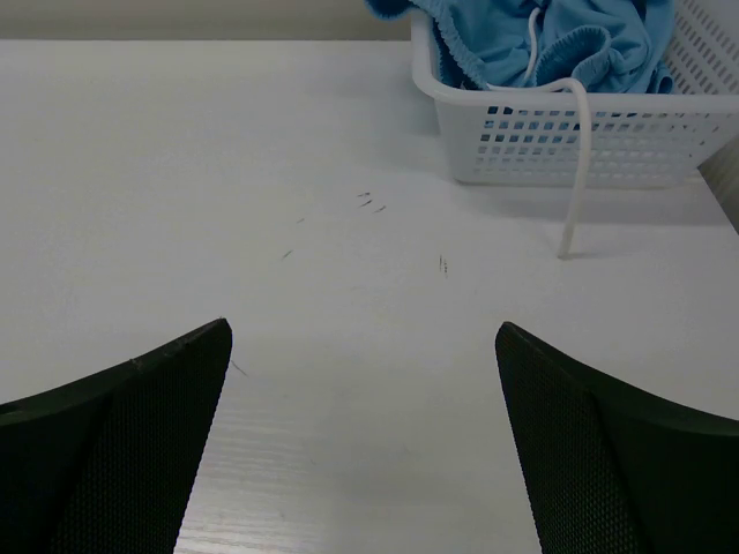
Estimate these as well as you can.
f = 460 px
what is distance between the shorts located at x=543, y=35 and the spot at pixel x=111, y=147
45 centimeters
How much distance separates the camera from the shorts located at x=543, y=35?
47 centimeters
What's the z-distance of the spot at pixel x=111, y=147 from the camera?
43 centimeters
